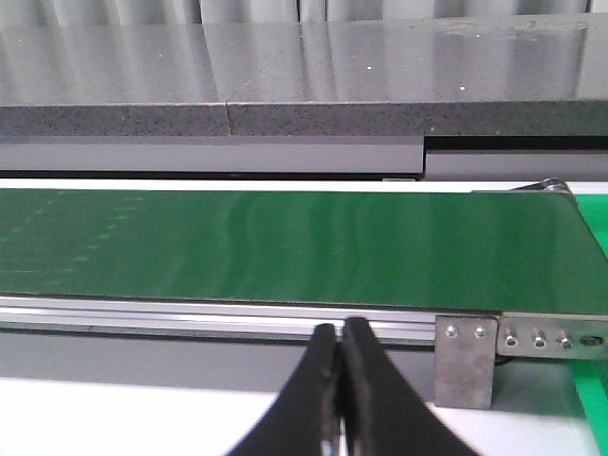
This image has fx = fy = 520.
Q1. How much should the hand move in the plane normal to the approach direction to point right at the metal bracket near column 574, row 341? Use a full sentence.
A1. To center the metal bracket near column 574, row 341 on the tool axis, the gripper moves 12.0 cm to the right and 8.4 cm down.

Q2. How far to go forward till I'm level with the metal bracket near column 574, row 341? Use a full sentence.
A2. The forward distance from the fingertips along the approach axis to the metal bracket near column 574, row 341 is 13.1 cm.

